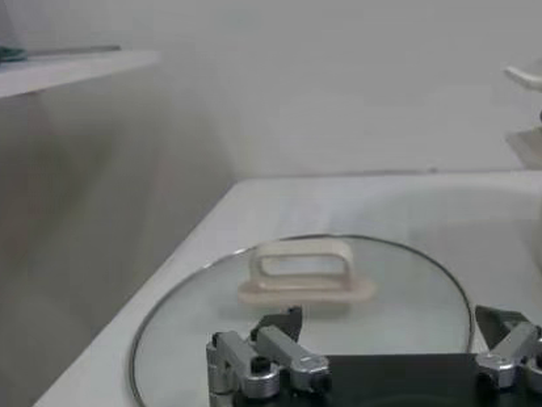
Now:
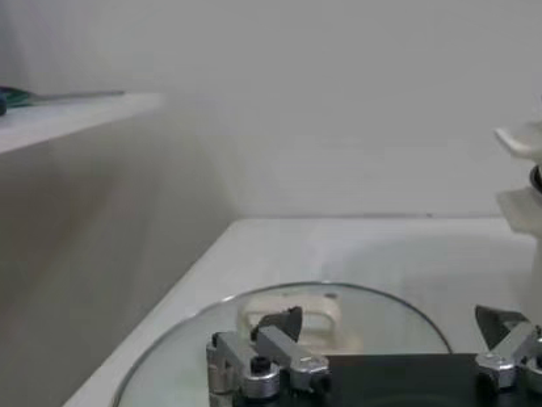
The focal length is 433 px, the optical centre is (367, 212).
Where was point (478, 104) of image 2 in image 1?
[482, 53]
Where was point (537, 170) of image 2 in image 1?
out of view
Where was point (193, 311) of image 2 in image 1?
[206, 263]
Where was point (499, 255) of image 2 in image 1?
[506, 204]
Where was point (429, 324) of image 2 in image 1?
[440, 269]
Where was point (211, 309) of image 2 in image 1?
[223, 261]
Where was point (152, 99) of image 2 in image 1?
[149, 54]
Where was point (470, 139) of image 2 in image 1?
[474, 90]
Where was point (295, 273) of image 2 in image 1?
[303, 227]
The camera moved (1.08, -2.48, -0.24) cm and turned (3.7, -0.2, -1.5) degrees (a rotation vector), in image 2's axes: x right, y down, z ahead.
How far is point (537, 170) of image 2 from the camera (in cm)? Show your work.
Match in image 1: out of view, so can't triangulate
Estimated depth: about 38.5 cm
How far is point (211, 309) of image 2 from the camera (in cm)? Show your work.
Match in image 1: (223, 261)
Lens distortion: small
Corrected for the turn = (223, 261) rotated by (-3.7, 0.2, 1.5) degrees = (222, 286)
Disparity in y = 286 - 309 = -23 px
Pixels from centre = 286 - 212 = 74 px
Depth = (focal length * move down - pixels from centre * move ahead) / disparity = (433 * (-2.48) - 74 * (-0.24)) / (-23) = (-1073.84 - (-17.76)) / (-23) = -1056.08 / (-23) = 45.9 cm
